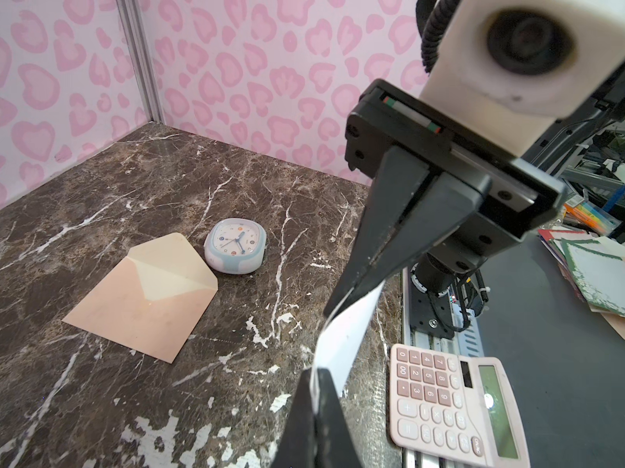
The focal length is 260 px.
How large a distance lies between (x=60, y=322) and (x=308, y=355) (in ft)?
1.085

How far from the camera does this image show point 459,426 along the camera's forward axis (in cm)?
31.6

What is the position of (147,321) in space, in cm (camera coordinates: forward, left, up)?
(36.4, 22.7, -11.4)

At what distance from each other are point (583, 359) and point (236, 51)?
891 mm

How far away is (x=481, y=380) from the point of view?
346 millimetres

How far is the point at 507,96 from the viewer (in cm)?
6.9

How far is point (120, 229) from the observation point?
0.463m

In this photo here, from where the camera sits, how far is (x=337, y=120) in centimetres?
66.8

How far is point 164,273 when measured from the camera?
0.420m

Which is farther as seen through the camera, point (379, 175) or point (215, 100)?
point (215, 100)

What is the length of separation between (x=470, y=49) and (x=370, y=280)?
80 millimetres

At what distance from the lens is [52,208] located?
0.470 m

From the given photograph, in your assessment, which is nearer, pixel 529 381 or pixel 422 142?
pixel 422 142

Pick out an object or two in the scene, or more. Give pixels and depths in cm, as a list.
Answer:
- little round-cornered clock [236, 250]: 43.0 cm

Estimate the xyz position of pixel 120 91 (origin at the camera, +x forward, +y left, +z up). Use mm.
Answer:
(652, 473, 330)

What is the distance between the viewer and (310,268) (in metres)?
0.474

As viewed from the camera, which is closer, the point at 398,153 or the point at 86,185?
the point at 398,153

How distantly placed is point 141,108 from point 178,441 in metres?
0.760
